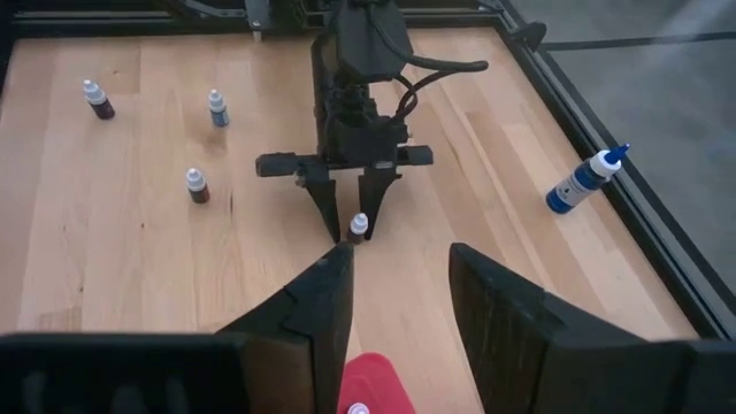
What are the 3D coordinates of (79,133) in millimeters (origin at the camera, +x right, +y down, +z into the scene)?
(-326, -82, 419)

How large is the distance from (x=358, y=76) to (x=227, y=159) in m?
0.21

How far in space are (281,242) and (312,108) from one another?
0.647ft

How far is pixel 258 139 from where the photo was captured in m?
0.46

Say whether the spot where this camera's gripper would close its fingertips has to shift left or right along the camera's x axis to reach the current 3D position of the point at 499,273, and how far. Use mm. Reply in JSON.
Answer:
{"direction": "right", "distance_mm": 20}

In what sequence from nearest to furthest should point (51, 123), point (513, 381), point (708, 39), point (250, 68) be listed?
point (513, 381) < point (51, 123) < point (250, 68) < point (708, 39)

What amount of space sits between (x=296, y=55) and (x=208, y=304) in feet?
1.21

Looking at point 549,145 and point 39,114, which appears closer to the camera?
point 39,114

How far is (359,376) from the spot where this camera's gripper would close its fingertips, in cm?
23.7

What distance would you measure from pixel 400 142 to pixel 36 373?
0.33m

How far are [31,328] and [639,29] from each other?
3464mm

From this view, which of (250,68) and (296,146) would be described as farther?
(250,68)

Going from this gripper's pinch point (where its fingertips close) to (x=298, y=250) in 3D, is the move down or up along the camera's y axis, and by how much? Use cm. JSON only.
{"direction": "down", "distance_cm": 2.7}

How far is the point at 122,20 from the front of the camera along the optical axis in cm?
49.9

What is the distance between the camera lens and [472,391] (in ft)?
1.15

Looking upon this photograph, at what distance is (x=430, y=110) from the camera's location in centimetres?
53.3

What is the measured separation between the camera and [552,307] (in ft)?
0.22

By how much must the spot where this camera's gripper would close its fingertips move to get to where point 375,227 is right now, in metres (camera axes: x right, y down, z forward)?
(-0.001, 0.005, 0.313)

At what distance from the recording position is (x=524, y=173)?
504 millimetres

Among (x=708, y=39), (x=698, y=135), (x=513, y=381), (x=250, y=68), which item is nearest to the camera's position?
(x=513, y=381)

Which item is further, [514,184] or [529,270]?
[514,184]

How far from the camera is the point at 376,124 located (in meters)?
0.34

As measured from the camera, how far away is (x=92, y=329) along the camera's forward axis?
1.060ft

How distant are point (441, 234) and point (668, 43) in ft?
10.40

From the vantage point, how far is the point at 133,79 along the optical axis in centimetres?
47.0

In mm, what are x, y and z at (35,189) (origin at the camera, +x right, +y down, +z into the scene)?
(-340, -18, 378)

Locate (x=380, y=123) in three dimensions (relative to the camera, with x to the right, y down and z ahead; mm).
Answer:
(12, -76, 344)
